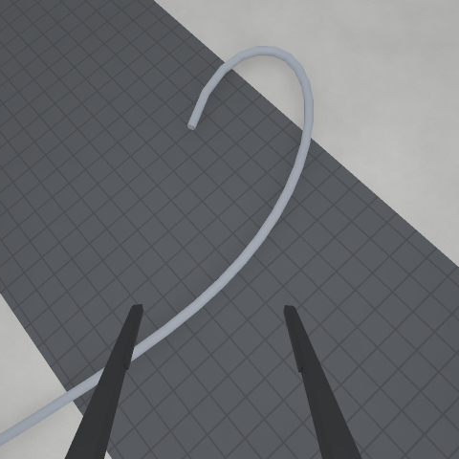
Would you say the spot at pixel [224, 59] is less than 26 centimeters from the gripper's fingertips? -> yes
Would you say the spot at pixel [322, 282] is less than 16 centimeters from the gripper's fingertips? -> yes
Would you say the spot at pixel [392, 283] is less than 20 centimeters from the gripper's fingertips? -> yes
